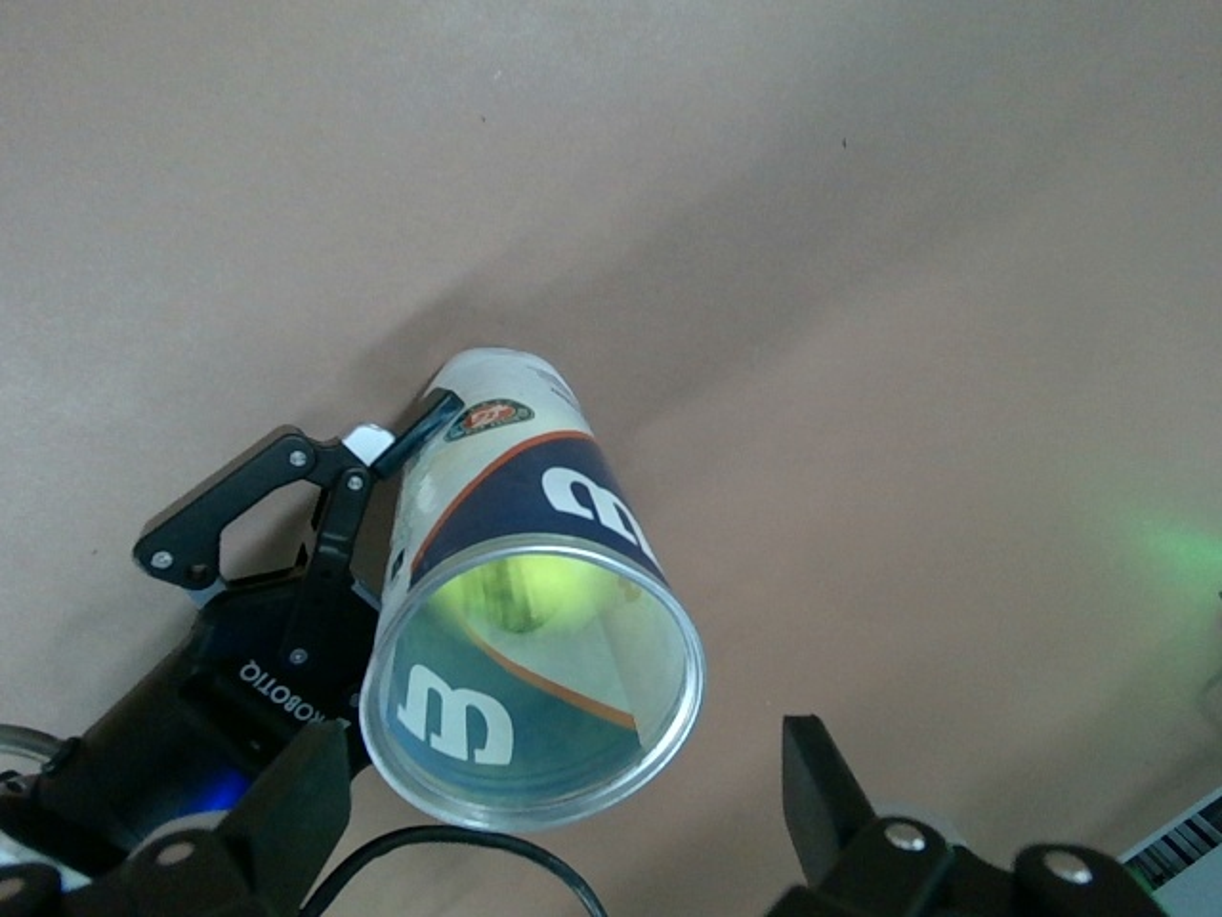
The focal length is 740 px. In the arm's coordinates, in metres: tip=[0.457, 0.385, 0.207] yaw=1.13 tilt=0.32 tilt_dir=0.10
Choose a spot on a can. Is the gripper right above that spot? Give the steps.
Can: pixel (531, 688)
Going straight down, the gripper lands at: (545, 608)
Offset right in the picture ≈ -0.006 m
Offset up in the picture ≈ -0.016 m
Picture right, in the arm's axes = (cos(yaw), sin(yaw)) = (cos(1.13), sin(1.13)) = (0.427, 0.904)
Picture up, in the arm's axes = (-sin(yaw), cos(yaw)) = (-0.904, 0.427)
Move = offset right × picture right + offset up × picture up = -0.006 × (0.427, 0.904) + (-0.016) × (-0.904, 0.427) = (0.012, -0.012) m
Target = tip + move = (0.457, 0.385) + (0.012, -0.012) = (0.469, 0.373) m
Length of the move = √(0.012² + (-0.012)²) = 0.017 m
Lined up (within 0.02 m)? 0.017 < 0.02, so yes
